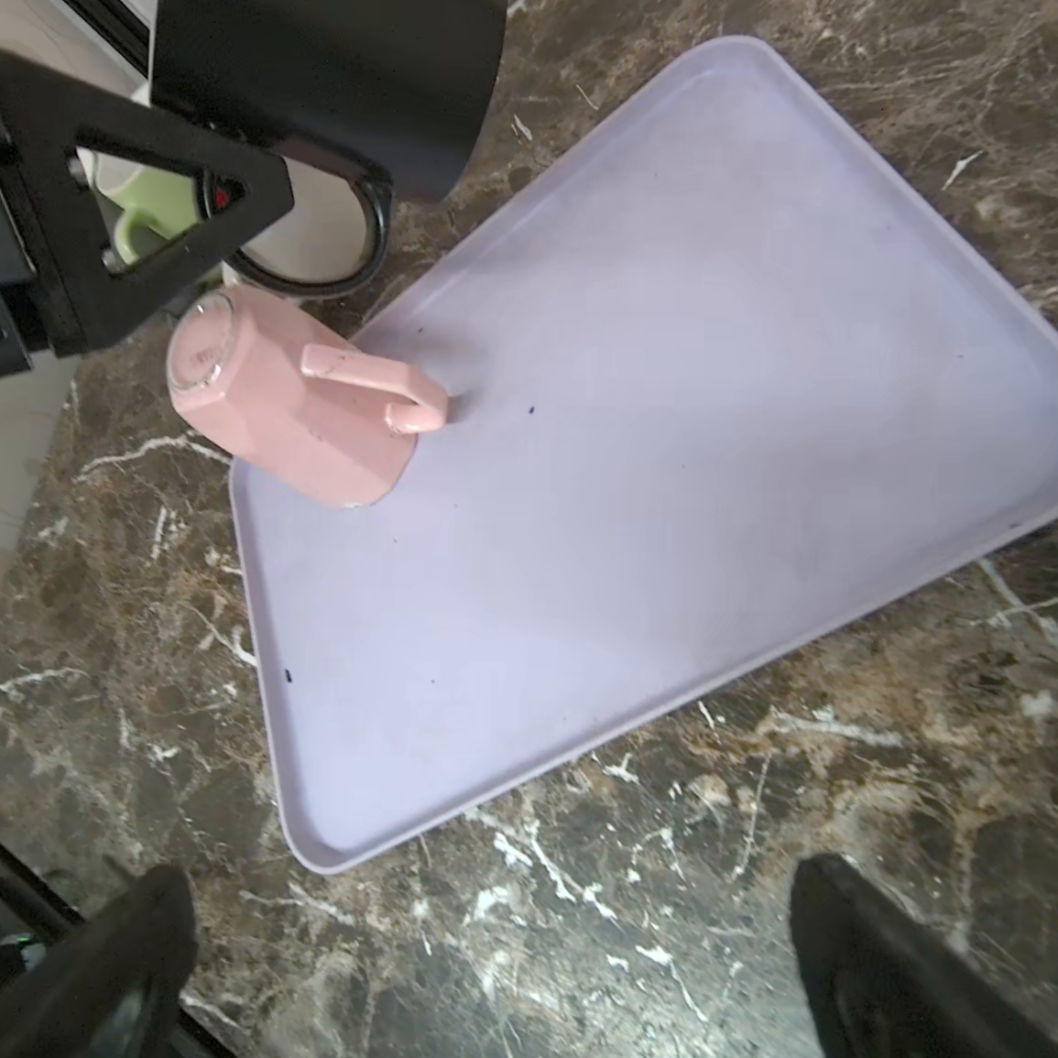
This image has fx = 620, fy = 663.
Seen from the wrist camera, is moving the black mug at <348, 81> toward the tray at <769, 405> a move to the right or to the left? right
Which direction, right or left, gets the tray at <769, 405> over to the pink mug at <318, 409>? left
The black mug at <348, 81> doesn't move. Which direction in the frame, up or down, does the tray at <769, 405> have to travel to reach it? up
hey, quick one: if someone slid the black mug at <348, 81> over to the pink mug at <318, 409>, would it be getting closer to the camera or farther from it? farther
